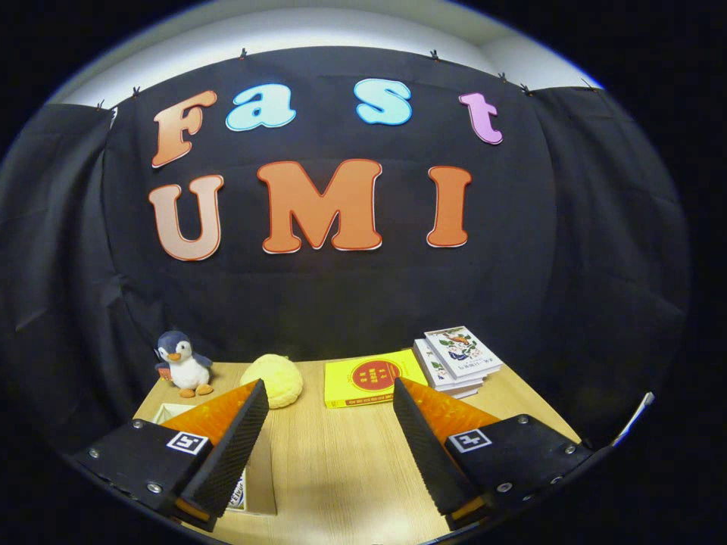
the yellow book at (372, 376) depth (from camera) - 59.8 centimeters
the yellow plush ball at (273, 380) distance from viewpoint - 49.7 centimeters
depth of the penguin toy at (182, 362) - 48.9 centimeters
